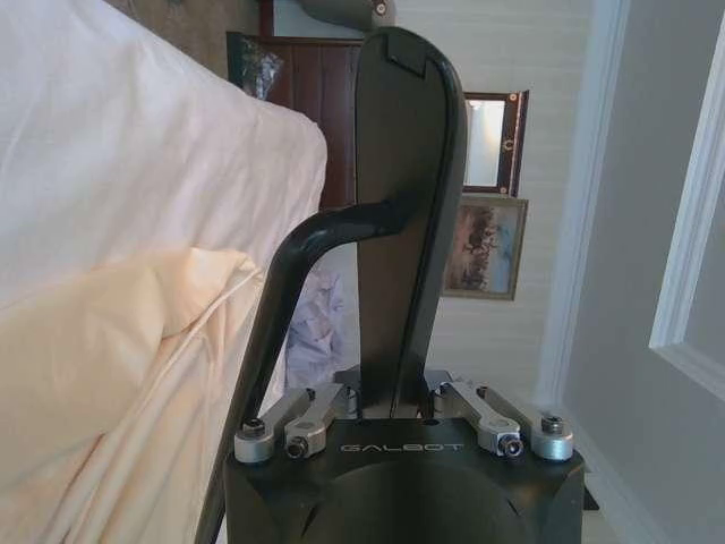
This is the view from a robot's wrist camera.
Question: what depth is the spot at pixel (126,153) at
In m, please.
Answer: It's roughly 0.29m from the lens.

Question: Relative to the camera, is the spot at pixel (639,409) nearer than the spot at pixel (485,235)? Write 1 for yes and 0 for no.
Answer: 1

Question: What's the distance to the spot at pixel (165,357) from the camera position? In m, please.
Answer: I'd estimate 0.33m.

